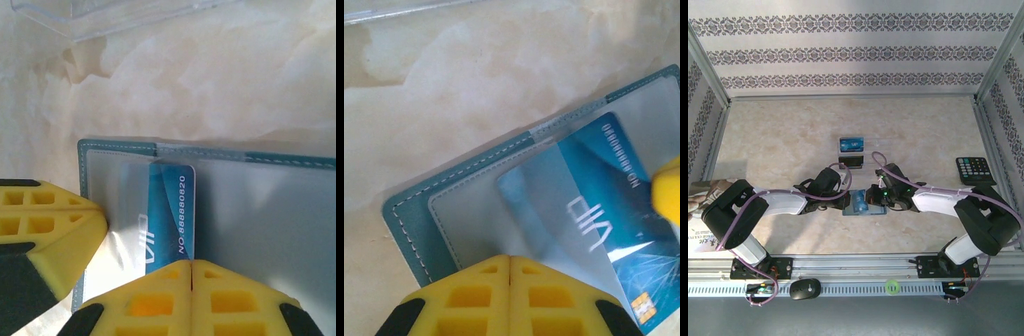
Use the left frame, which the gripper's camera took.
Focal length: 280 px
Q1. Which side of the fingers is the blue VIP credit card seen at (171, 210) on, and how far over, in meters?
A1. 0.007 m to the left.

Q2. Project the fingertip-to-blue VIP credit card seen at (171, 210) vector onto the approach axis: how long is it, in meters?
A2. 0.018 m.

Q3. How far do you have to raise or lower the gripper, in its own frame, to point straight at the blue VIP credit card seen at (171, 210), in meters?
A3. 0.014 m up.

